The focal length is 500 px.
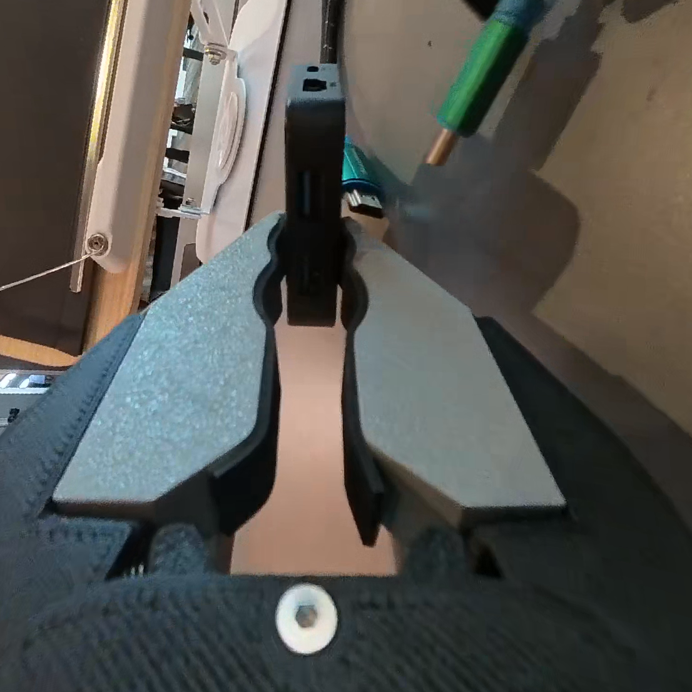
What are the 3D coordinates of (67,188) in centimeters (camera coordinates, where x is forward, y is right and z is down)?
(25.6, -15.4, -8.8)

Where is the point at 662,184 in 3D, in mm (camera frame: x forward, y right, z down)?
(95, 59, -31)

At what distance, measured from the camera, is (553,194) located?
0.116 m

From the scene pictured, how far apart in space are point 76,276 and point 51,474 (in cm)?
23.1

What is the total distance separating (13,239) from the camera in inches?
10.44

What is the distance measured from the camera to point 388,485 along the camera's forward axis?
74 mm

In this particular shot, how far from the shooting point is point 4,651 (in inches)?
2.01

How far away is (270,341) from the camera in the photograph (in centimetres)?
9.2

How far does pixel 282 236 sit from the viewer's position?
0.389ft

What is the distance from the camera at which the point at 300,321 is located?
0.133 m

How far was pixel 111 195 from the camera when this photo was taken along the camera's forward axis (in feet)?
0.782

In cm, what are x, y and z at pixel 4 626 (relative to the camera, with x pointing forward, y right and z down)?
(5.6, -3.6, 2.8)

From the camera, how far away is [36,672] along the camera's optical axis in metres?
0.050
